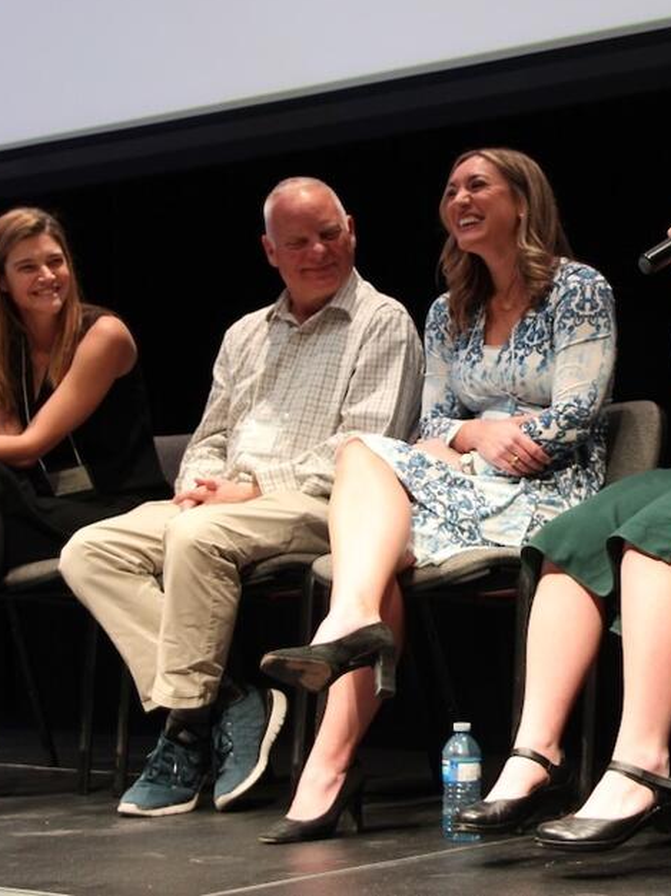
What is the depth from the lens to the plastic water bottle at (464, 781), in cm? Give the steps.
Opposite edges: (462, 721), (462, 842)
Actual span across the line of sight ≈ 18.0 cm
Span in pixels = 842 − 721 = 121 px
Focal length ≈ 1750 px
Depth = focal length × actual span ÷ span in pixels = 1750 × 18.0 ÷ 121 = 260.3 cm
